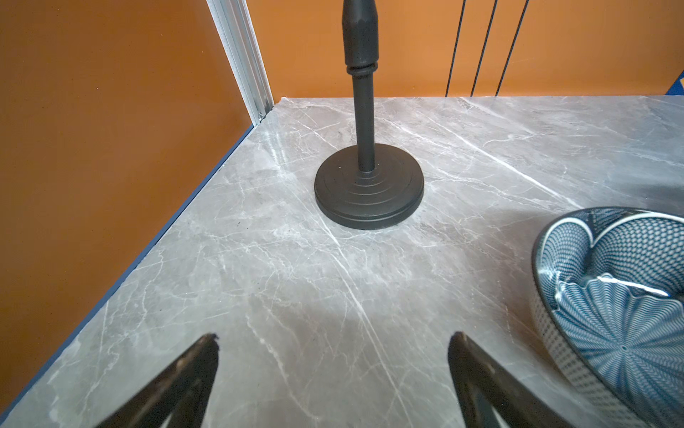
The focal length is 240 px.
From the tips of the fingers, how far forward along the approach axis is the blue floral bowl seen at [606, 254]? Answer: 2.3 inches
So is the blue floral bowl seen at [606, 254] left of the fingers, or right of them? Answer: right
